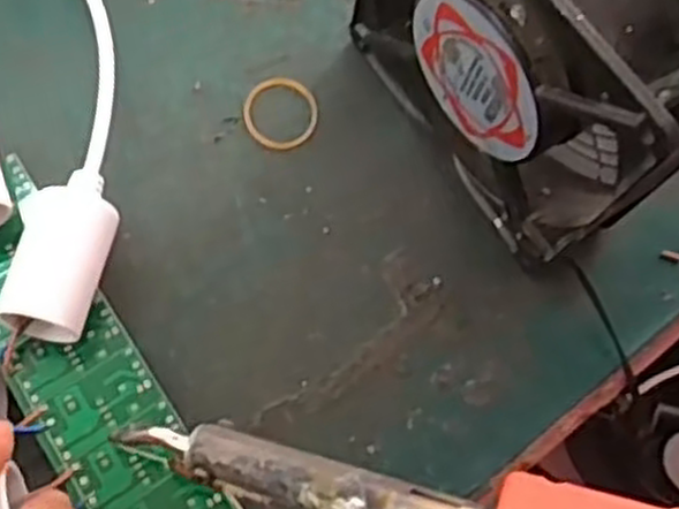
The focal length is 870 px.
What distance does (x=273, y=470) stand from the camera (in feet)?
0.753

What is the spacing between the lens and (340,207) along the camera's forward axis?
0.327 meters

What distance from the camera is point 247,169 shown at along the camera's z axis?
1.074ft

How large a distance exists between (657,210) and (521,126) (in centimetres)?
9.5

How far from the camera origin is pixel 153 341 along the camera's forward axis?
0.304 metres

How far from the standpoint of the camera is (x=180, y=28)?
342 mm

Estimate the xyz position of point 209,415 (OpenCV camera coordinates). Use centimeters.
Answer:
(-4.4, 5.1, 29.9)

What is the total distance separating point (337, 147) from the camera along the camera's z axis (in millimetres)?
334

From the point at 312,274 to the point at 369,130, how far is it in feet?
0.204

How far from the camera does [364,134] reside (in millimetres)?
337

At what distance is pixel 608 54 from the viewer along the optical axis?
0.217 m

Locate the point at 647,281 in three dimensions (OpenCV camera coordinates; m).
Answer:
(0.112, 0.008, 0.332)

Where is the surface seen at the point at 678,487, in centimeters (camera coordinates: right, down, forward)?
(36.1, 24.2, 101.2)

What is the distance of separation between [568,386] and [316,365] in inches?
3.48

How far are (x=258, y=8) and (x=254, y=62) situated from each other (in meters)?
0.026

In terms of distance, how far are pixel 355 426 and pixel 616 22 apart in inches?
6.17

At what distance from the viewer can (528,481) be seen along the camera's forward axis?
207 millimetres

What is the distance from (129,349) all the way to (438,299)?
109 mm
